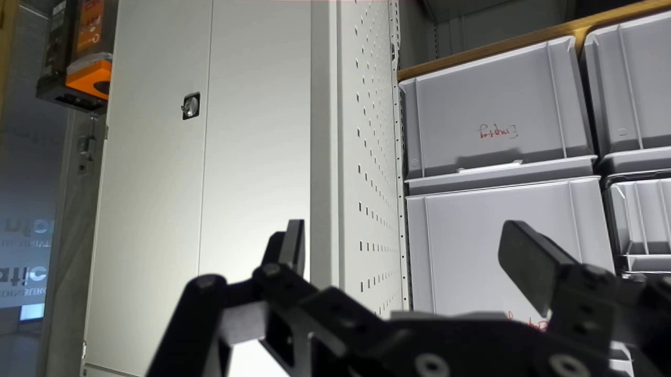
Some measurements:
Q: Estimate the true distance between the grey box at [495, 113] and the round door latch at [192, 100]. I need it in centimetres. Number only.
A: 102.4
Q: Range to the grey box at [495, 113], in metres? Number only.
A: 0.819
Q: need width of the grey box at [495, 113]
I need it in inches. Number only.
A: 10.0
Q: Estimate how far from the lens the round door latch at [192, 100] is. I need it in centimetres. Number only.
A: 131.6
